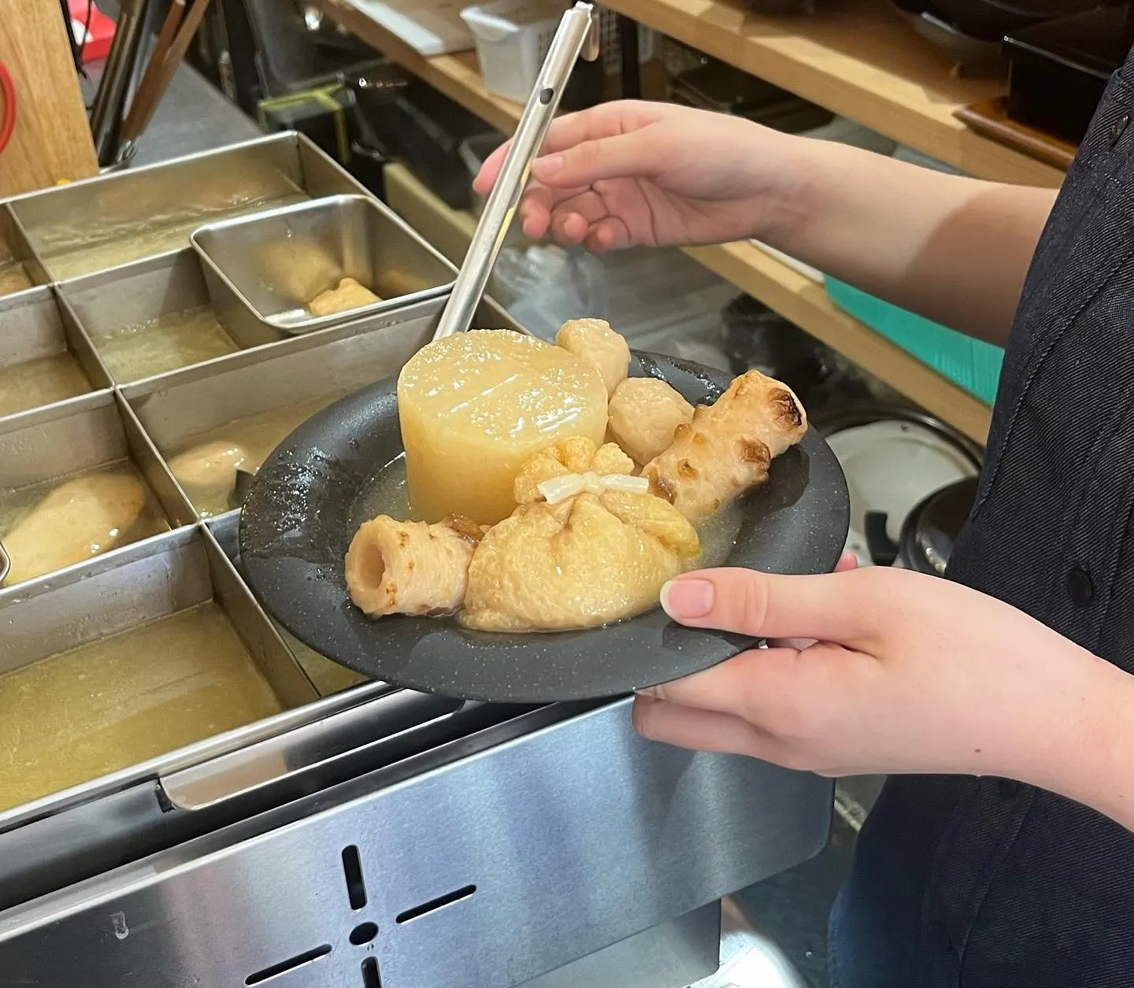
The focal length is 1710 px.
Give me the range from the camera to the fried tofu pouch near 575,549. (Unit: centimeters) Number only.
56.7
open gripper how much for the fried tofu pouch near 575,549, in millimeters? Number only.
75
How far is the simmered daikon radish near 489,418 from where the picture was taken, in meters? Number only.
0.620
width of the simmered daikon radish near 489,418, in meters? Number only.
0.076
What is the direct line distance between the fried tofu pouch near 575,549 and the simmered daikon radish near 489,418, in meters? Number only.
0.076
